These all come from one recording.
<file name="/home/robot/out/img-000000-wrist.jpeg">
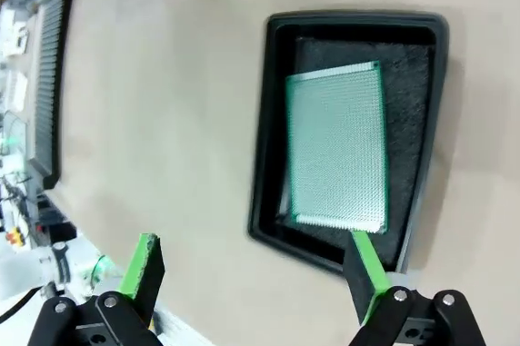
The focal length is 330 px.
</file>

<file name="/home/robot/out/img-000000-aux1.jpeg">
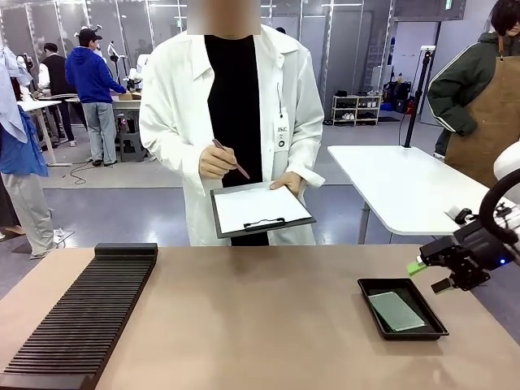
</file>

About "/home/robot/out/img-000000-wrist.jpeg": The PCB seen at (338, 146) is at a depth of 23.8 centimetres.
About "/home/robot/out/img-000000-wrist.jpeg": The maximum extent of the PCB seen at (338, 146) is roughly 12.3 centimetres.
